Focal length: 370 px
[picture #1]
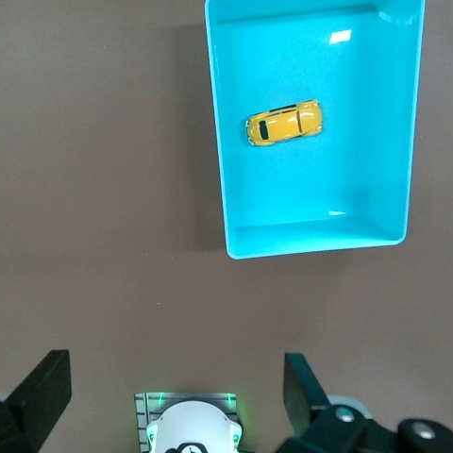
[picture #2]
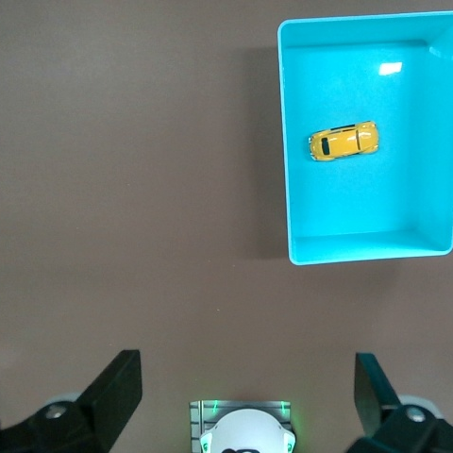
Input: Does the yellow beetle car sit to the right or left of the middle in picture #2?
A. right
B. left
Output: A.
